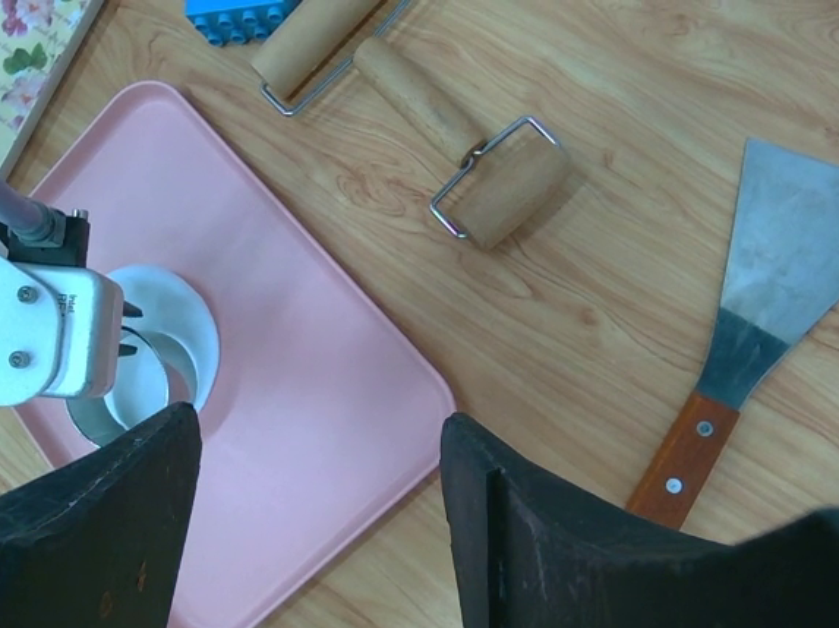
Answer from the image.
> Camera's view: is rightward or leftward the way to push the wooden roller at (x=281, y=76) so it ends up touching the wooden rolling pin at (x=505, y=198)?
rightward
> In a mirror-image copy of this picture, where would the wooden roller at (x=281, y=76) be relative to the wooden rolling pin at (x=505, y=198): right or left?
right
